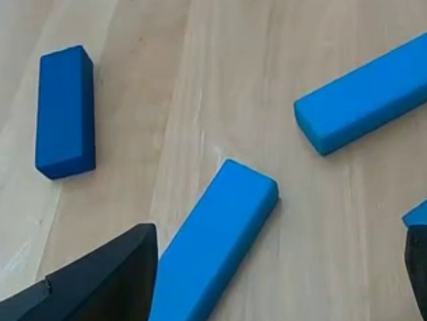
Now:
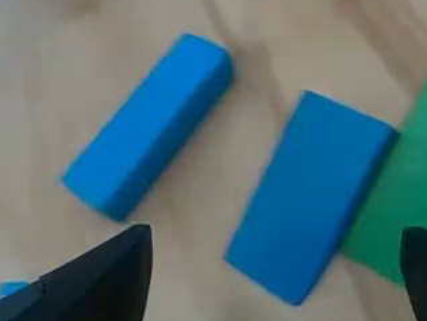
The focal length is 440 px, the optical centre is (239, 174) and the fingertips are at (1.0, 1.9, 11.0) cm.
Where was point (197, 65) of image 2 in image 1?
out of view
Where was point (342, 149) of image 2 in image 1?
out of view
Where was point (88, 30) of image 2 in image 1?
out of view
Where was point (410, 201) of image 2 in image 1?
out of view
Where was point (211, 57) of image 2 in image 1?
out of view
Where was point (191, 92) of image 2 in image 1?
[426, 81]
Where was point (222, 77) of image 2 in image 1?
out of view
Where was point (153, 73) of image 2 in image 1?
[398, 50]
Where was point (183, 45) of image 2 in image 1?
out of view
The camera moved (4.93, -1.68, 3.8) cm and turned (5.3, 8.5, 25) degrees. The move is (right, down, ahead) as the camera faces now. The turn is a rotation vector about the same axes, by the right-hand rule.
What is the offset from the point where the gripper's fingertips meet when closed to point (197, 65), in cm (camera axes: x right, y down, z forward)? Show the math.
Same point in image 1: out of view, so can't triangulate
Estimated depth: about 16.5 cm
Right of the camera = (x - centre x) * depth / focal length = (197 - 239) * 16.5 / 440 = -1.6 cm
Down from the camera = (y - centre y) * depth / focal length = (65 - 174) * 16.5 / 440 = -4.1 cm
From the fingertips = (right, down, depth) - fingertips = (-1.6, -4.1, 16.5) - (1.0, 1.9, 11.0) = (-2.6, -6.0, 5.5) cm
Between the fingers? no
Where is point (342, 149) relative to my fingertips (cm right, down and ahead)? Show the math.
Same point in image 1: out of view, so can't triangulate
Estimated depth: about 12.9 cm
Right of the camera = (x - centre x) * depth / focal length = (342 - 239) * 12.9 / 440 = 3.0 cm
Down from the camera = (y - centre y) * depth / focal length = (149 - 174) * 12.9 / 440 = -0.7 cm
From the fingertips = (right, down, depth) - fingertips = (3.0, -0.7, 12.9) - (1.0, 1.9, 11.0) = (2.0, -2.6, 1.9) cm
Between the fingers? no
